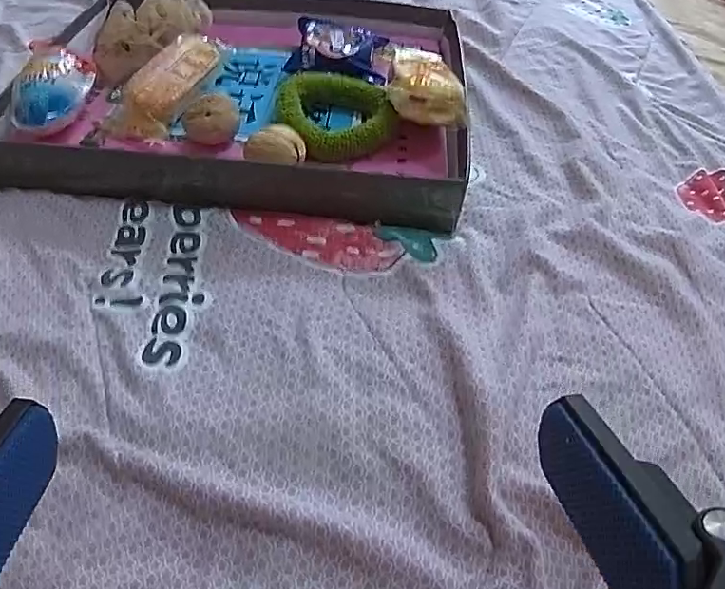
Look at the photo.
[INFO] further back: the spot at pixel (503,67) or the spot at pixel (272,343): the spot at pixel (503,67)
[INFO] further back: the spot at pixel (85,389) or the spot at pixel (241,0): the spot at pixel (241,0)
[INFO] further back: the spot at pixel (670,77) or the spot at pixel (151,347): the spot at pixel (670,77)
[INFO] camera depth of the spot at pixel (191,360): 237 millimeters
